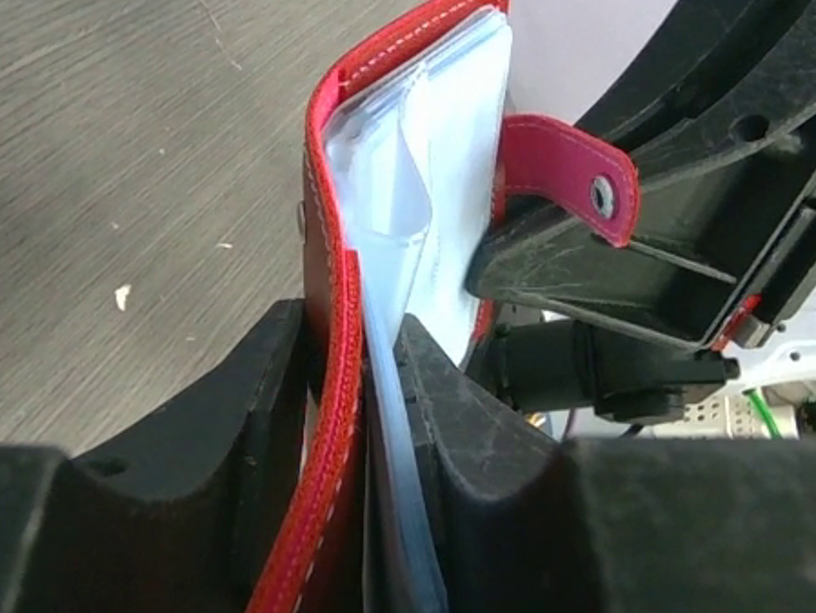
Distance of the wallet from the lens (millimeters)? Answer in JSON. Answer: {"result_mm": 182}
Should the hand be moved left or right to match up with the wallet? Answer in JSON. Answer: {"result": "right"}
